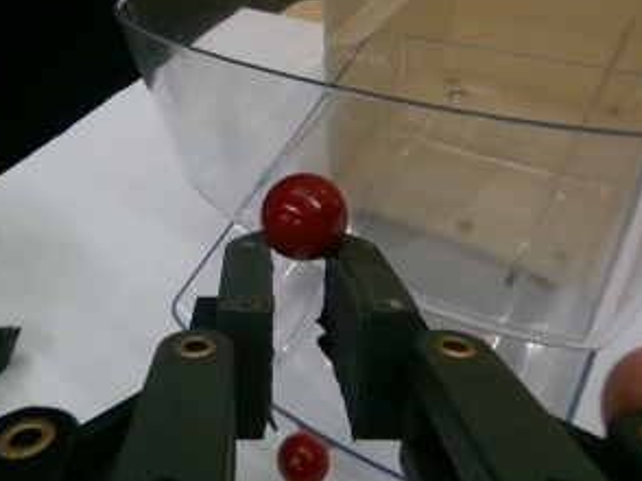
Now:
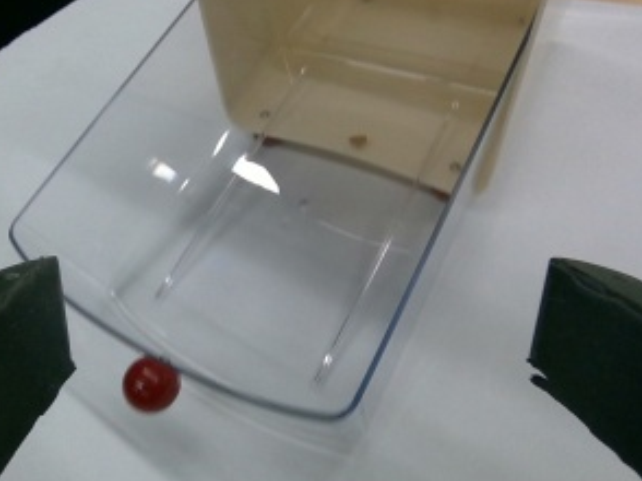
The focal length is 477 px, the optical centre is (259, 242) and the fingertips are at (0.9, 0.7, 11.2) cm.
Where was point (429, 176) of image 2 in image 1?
[533, 263]
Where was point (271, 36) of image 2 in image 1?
[375, 119]
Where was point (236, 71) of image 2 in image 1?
[345, 150]
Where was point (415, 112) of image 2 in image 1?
[516, 200]
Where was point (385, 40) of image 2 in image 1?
[477, 127]
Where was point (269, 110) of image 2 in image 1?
[371, 188]
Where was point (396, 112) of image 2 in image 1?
[496, 199]
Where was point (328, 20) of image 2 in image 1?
[426, 108]
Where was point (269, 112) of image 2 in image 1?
[371, 190]
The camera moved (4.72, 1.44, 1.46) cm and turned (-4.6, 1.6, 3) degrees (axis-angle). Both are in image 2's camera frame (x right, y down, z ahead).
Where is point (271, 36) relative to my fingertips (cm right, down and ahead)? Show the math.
Same point in image 1: (375, 119)
Lens distortion: small
With the camera's turn undone = (375, 119) rotated by (4.6, -1.6, -3) degrees = (356, 72)
Shift in x = 356 - 271 = 85 px
Pixels from centre = 356 - 259 = 97 px
Depth = (focal length * move right - pixels from centre * move ahead) / shift = (477 * 4.72 - 97 * 1.46) / 85 = (2251.44 - 141.62) / 85 = 2109.82 / 85 = 24.8 cm
Right of the camera = (x - centre x) * depth / focal length = (271 - 259) * 24.8 / 477 = 0.6 cm
Down from the camera = (y - centre y) * depth / focal length = (36 - 242) * 24.8 / 477 = -10.7 cm
Offset = (right, down, depth) - fingertips = (0.6, -10.7, 24.8) - (0.9, 0.7, 11.2) = (-0.3, -11.4, 13.6) cm
If I closed now, would that point be between the fingertips? no
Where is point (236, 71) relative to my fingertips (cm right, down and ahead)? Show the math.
Same point in image 1: (345, 150)
Lens distortion: small
With the camera's turn undone = (345, 150) rotated by (4.6, -1.6, -3) degrees = (327, 106)
Shift in x = 327 - 236 = 91 px
Pixels from centre = 327 - 259 = 68 px
Depth = (focal length * move right - pixels from centre * move ahead) / shift = (477 * 4.72 - 68 * 1.46) / 91 = (2251.44 - 99.28) / 91 = 2152.16 / 91 = 23.7 cm
Right of the camera = (x - centre x) * depth / focal length = (236 - 259) * 23.7 / 477 = -1.1 cm
Down from the camera = (y - centre y) * depth / focal length = (71 - 242) * 23.7 / 477 = -8.5 cm
Offset = (right, down, depth) - fingertips = (-1.1, -8.5, 23.7) - (0.9, 0.7, 11.2) = (-2.0, -9.2, 12.5) cm
If I closed now, would that point be between the fingertips? no
